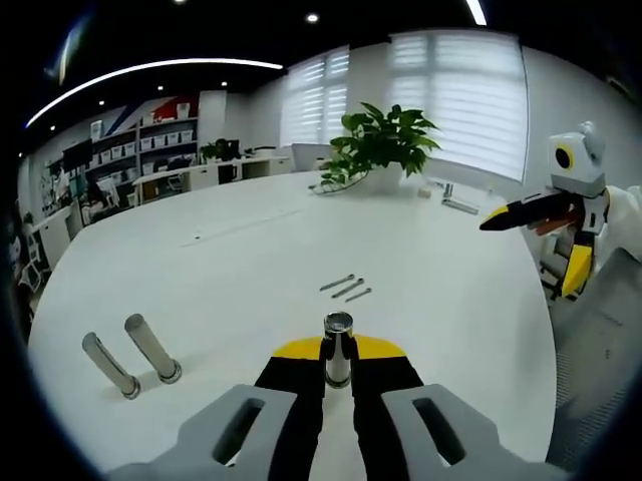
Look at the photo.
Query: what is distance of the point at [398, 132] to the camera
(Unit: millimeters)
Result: roughly 646 mm
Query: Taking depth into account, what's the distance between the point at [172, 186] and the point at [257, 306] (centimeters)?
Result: roughly 432.7 cm
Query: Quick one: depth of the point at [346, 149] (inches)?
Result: roughly 28.9 in
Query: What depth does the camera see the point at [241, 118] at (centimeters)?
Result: roughly 432.0 cm
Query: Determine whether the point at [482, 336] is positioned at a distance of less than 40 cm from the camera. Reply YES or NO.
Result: YES
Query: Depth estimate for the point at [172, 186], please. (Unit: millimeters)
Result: roughly 3076 mm
